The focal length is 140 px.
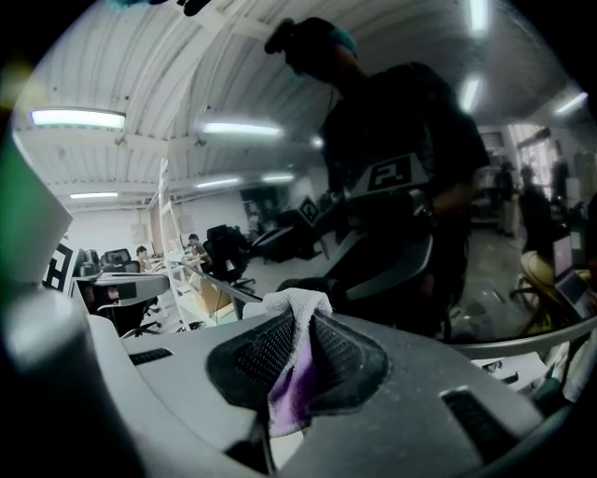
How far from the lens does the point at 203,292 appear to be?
80.6cm

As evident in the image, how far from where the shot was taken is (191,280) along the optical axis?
2.576 feet
